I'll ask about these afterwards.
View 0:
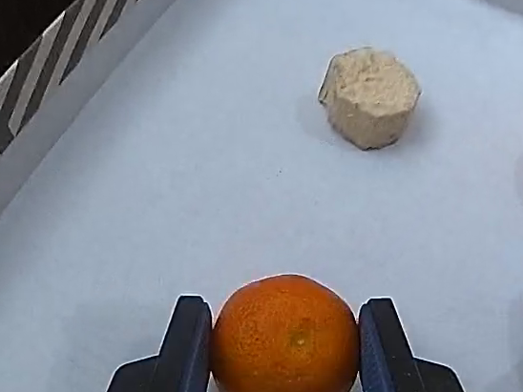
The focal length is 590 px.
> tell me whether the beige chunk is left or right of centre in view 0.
right
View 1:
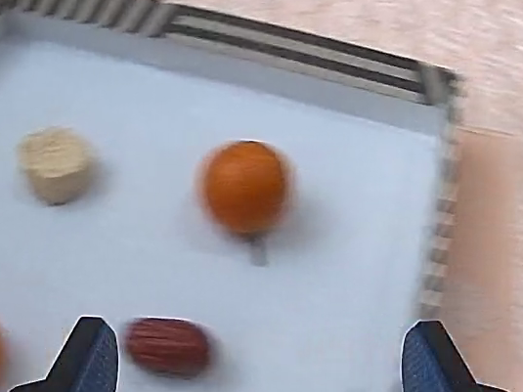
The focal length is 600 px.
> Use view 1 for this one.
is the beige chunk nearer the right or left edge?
left
